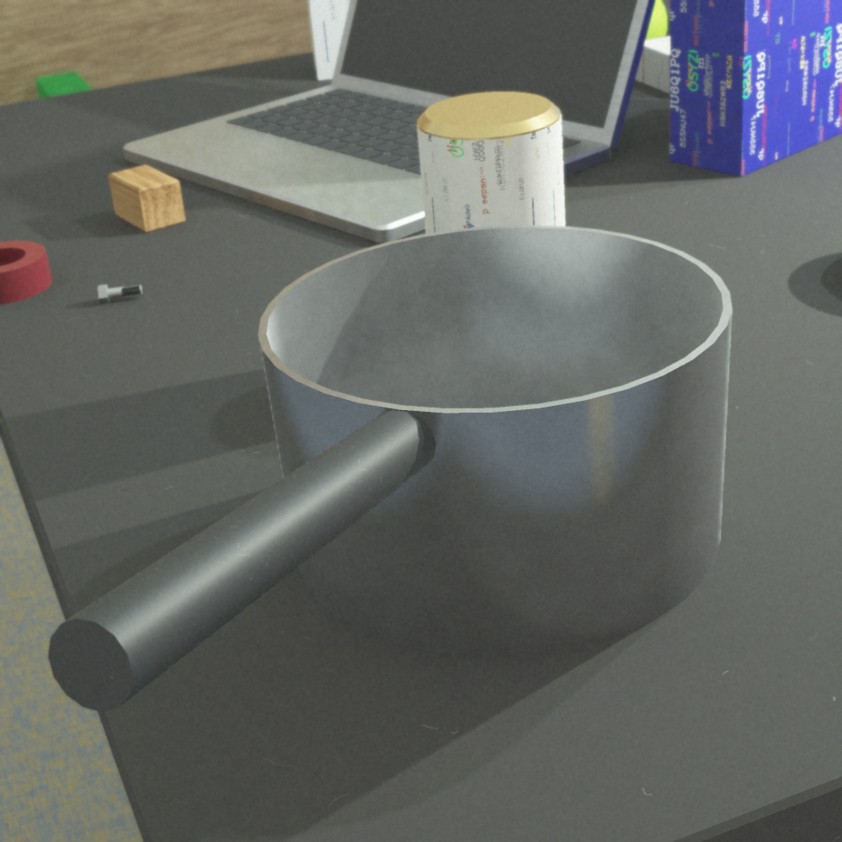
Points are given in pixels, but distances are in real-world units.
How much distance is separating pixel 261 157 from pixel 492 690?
1.997ft

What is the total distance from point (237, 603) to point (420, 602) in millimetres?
150

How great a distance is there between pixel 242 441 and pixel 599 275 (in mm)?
179

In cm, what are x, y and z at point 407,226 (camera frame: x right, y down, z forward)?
(-0.8, -11.7, 86.7)

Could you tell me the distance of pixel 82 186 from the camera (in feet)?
3.341

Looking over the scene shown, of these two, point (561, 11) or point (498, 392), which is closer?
point (498, 392)

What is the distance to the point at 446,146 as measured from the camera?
2.099ft

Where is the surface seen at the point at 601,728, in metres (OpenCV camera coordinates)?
(0.057, 0.097, 0.455)

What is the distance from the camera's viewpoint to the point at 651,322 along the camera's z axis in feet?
1.898

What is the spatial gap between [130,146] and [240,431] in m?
0.468

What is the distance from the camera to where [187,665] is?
502 mm

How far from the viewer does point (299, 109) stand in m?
1.107

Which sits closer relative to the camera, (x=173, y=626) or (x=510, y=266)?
(x=173, y=626)

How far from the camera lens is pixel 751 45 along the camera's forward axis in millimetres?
888

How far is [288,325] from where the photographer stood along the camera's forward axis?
1.809ft

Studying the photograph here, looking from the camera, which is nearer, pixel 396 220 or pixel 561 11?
pixel 396 220

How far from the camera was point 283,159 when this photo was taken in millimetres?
996
